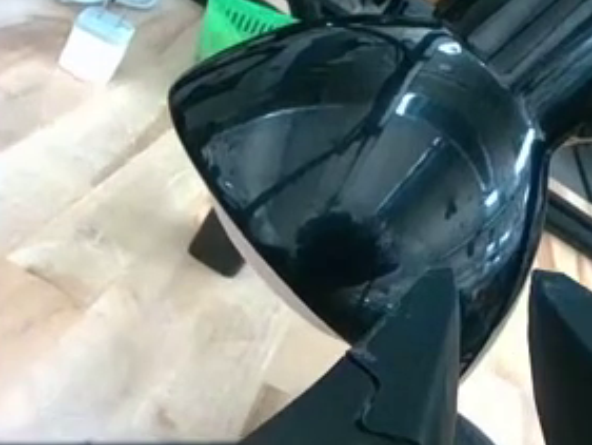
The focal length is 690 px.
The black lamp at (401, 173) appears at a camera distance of 18.6 centimeters.
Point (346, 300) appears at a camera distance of 18.5 centimeters.
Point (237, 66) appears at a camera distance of 19.8 centimeters.
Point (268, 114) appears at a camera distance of 19.0 centimeters.
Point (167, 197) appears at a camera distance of 43.8 centimeters.
